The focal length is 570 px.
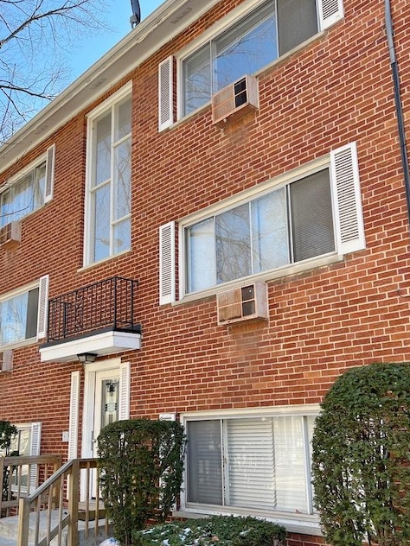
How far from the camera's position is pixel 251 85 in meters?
7.44

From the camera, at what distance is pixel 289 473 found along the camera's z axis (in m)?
6.13

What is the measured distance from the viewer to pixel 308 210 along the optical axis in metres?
6.59

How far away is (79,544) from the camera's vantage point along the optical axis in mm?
7077

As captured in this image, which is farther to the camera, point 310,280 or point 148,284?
point 148,284

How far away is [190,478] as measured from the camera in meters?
7.23

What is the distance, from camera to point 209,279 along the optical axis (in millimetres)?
7724

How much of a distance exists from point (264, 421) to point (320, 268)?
189cm

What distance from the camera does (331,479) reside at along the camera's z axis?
14.1ft

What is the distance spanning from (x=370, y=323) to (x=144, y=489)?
328 centimetres

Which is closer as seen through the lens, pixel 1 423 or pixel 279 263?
pixel 279 263

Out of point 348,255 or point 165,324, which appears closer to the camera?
point 348,255

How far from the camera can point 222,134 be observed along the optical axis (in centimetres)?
784

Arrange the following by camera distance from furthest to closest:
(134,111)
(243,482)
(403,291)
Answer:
(134,111), (243,482), (403,291)

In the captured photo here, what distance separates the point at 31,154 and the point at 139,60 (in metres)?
3.86

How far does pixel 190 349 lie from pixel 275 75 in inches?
146

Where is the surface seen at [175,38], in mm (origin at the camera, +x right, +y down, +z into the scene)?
(-471, -3715, 9120)

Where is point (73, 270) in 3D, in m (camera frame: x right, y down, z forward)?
(-2.35, -0.04, 10.17)

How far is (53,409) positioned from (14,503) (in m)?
1.76

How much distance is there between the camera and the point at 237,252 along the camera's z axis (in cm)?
737

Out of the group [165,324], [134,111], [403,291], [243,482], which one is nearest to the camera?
[403,291]

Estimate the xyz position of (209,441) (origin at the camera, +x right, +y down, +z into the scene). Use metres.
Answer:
(0.06, 2.14, 7.11)

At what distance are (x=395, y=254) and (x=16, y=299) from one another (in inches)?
346
